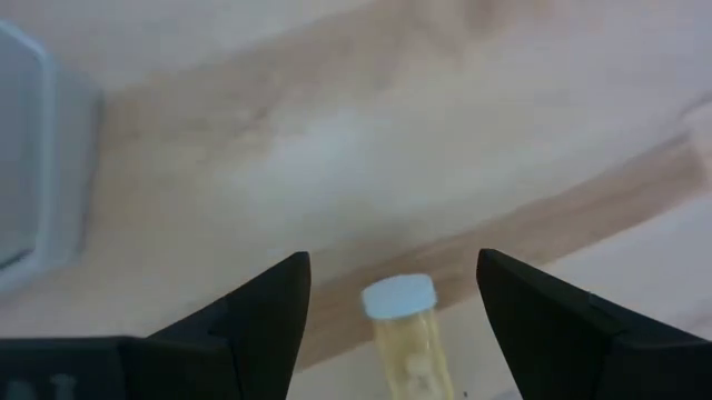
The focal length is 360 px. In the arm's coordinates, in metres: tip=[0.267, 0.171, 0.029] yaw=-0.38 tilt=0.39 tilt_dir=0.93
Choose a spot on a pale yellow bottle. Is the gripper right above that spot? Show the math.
Pale yellow bottle: pixel (403, 322)
Spot straight below the gripper: (373, 252)
Offset right in the picture ≈ 0.008 m
Offset up in the picture ≈ -0.025 m
Picture right, in the arm's axes = (cos(yaw), sin(yaw)) = (cos(-0.38), sin(-0.38)) = (0.929, -0.371)
Picture up, in the arm's axes = (-sin(yaw), cos(yaw)) = (0.371, 0.929)
Move = offset right × picture right + offset up × picture up = 0.008 × (0.929, -0.371) + (-0.025) × (0.371, 0.929) = (-0.002, -0.026) m
Goal = tip + move = (0.267, 0.171) + (-0.002, -0.026) = (0.265, 0.145) m
Length of the move = √((-0.002)² + (-0.026)²) = 0.026 m
Lined up (within 0.02 m)? 0.026 ≥ 0.02, so no
